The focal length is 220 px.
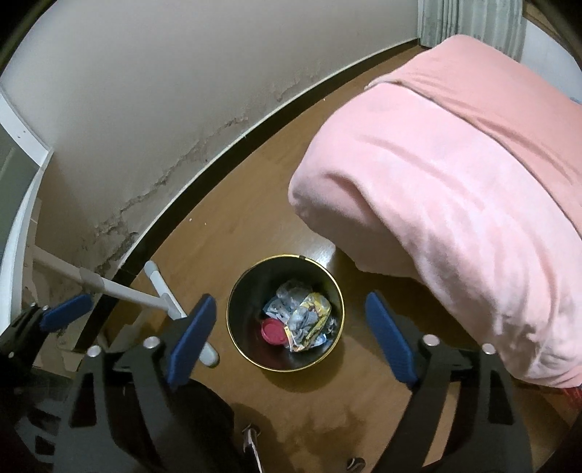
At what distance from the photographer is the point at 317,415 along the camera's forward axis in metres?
0.528

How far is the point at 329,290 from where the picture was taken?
0.509 metres

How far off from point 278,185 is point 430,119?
643 mm

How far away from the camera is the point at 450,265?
0.226m

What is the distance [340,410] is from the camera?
0.521 metres

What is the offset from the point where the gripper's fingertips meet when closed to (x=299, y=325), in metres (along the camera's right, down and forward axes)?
(0.020, 0.196, 0.447)

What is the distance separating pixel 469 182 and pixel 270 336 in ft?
1.940

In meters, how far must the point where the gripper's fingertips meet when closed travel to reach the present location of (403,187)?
0.219

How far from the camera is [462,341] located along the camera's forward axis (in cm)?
50.4

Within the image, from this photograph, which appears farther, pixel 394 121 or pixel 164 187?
pixel 164 187

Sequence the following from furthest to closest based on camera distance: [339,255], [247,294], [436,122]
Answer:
1. [339,255]
2. [247,294]
3. [436,122]

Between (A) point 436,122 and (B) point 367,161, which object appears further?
(A) point 436,122

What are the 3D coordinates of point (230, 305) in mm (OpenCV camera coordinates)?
(-133, 144, 458)

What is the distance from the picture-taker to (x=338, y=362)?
0.589m

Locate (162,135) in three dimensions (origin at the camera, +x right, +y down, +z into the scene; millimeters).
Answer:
(-460, -368, 636)

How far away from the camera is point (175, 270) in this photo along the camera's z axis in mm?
817

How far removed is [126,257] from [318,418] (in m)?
0.965

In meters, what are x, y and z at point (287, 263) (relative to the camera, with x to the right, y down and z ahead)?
(-0.010, 0.056, 0.514)

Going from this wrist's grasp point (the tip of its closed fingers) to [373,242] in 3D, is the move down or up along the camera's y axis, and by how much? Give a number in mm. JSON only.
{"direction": "up", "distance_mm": 32}

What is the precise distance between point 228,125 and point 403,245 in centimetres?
84.9

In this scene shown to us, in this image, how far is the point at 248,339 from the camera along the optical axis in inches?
20.02

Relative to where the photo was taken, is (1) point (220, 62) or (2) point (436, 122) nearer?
(2) point (436, 122)

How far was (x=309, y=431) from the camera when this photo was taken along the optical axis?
19.95 inches

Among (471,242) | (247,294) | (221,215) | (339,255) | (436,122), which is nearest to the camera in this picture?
(471,242)

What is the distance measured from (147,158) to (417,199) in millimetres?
820

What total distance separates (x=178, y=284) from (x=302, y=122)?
37.93 inches

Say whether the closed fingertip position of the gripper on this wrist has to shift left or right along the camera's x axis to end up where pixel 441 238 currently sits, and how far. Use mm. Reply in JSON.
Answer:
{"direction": "right", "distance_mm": 179}
